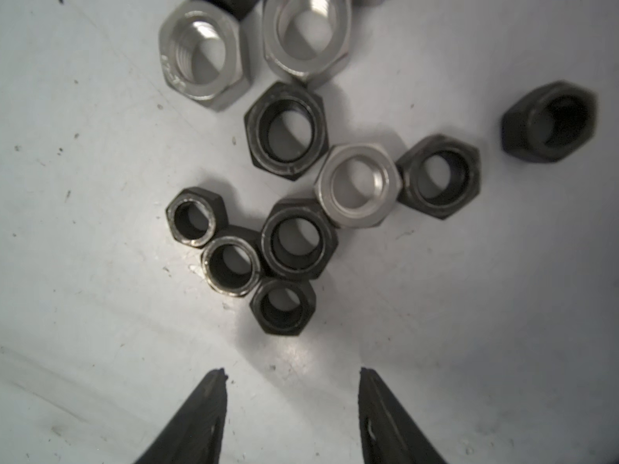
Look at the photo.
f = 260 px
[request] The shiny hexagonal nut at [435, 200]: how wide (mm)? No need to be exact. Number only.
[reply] 24
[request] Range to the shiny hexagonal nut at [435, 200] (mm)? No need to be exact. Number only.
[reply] 80
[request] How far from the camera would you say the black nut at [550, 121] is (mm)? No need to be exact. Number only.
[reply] 77
